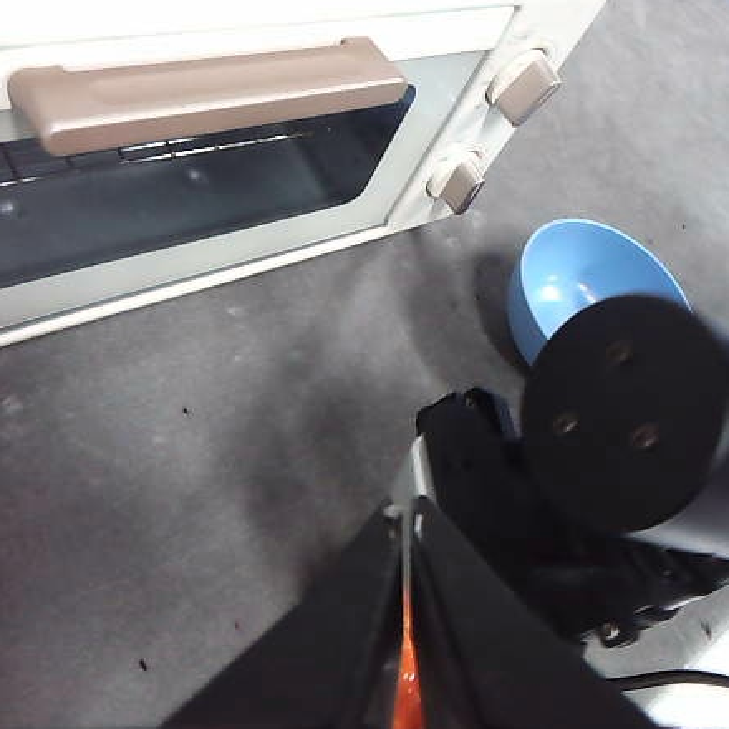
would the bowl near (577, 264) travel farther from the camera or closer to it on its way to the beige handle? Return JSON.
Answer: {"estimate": "closer"}
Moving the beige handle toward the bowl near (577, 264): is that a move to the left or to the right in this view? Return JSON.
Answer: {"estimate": "right"}
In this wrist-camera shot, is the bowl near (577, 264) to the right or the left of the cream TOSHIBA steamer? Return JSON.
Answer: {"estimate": "right"}
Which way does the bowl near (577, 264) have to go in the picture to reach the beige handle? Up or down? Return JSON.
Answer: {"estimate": "up"}
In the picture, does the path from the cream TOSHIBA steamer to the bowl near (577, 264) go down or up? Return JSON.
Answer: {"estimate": "down"}
